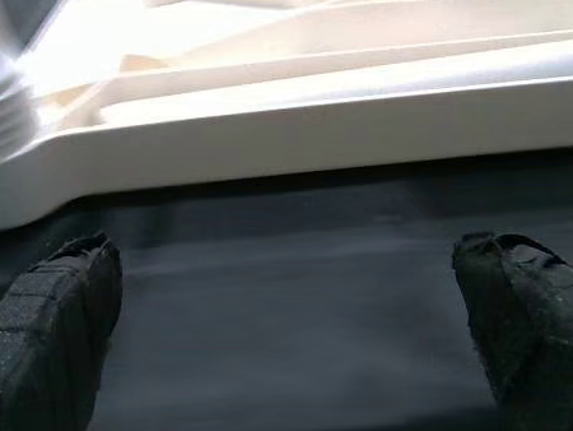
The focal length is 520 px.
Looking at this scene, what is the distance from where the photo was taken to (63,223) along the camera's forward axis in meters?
0.181

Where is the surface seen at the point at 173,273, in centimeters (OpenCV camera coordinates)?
(-3.7, 1.9, 16.5)

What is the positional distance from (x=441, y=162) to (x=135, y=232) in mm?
117

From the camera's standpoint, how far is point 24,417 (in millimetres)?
63

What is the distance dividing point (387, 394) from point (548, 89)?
12.0 cm

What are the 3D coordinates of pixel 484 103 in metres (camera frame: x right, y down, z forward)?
(0.071, -0.041, 0.191)

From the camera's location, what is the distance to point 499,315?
0.294ft

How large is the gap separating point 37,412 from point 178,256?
0.104 meters

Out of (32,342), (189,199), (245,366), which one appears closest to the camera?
(32,342)

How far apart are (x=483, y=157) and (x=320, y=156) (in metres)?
0.064

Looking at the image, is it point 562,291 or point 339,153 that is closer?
point 562,291

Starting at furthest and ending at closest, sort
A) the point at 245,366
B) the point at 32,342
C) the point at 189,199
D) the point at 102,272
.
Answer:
the point at 189,199
the point at 245,366
the point at 102,272
the point at 32,342

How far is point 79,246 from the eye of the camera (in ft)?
0.297

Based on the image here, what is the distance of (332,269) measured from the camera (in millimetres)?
164

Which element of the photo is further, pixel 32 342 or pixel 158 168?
pixel 158 168

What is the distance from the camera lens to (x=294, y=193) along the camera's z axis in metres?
0.190

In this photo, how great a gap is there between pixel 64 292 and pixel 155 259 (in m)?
0.096

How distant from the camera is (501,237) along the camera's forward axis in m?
0.091

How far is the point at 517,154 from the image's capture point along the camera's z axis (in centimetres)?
20.0

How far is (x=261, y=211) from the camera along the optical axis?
185mm

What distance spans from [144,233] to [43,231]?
0.038 meters

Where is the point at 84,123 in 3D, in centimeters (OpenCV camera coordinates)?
(-8.1, -3.7, 19.7)

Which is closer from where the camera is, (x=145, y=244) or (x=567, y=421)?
(x=567, y=421)
